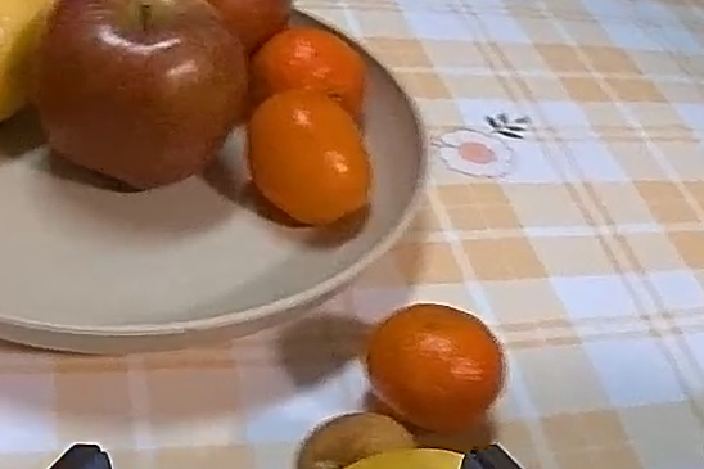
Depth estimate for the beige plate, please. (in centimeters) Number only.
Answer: 27.8
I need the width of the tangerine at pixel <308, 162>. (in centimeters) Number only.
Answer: 3.6
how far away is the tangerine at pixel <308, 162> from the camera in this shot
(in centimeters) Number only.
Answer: 28.8
